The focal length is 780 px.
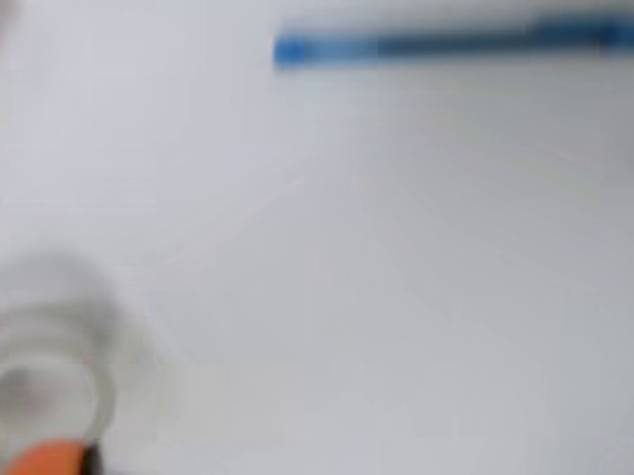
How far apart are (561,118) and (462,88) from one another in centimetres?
4.1

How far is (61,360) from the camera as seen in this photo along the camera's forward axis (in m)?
0.20

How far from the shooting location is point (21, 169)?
195 millimetres

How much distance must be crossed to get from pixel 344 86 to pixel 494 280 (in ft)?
0.31

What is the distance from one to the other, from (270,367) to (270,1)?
0.11 metres

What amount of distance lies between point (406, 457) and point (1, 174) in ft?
0.60

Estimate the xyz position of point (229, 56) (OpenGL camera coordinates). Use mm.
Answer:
(-23, 48, -211)

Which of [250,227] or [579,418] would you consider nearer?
[250,227]

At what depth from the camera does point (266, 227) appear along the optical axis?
0.771ft

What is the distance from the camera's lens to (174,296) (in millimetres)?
229

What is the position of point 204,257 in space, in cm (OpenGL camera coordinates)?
(-3.3, -0.6, -22.9)

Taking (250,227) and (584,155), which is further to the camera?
(584,155)

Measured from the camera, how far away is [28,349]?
19.5 cm

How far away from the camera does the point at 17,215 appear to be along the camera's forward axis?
7.80 inches

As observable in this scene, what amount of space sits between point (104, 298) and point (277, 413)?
7.8 centimetres

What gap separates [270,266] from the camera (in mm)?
240

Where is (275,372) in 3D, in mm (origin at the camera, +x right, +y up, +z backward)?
(-13, -44, -256)

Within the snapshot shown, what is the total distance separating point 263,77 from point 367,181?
0.160 feet

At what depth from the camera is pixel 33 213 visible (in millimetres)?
200

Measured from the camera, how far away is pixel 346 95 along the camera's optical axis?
23.2 cm

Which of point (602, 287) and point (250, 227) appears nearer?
point (250, 227)
